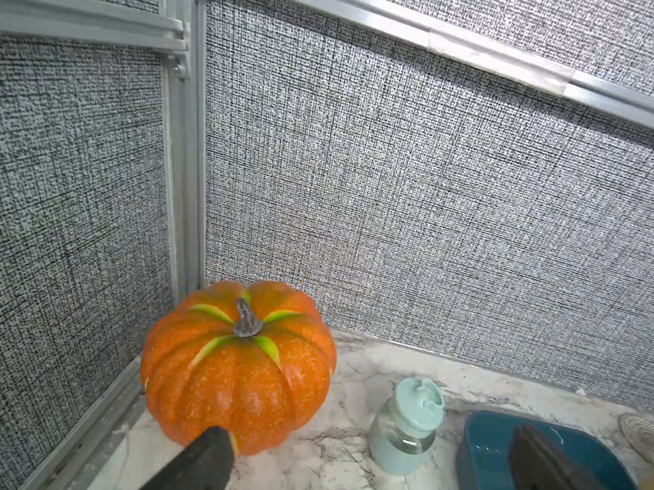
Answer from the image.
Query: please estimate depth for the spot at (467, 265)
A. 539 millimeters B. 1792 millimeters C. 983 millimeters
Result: A. 539 millimeters
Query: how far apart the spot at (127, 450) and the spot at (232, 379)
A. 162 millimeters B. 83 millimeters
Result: A. 162 millimeters
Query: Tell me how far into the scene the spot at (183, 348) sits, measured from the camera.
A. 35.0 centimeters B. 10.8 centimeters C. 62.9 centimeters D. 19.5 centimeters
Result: A. 35.0 centimeters
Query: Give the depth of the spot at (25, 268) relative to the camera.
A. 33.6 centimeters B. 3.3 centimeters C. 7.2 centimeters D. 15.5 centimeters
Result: A. 33.6 centimeters
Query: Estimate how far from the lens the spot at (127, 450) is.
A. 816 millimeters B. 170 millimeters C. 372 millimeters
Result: C. 372 millimeters
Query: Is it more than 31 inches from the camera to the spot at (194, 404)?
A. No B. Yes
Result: A. No
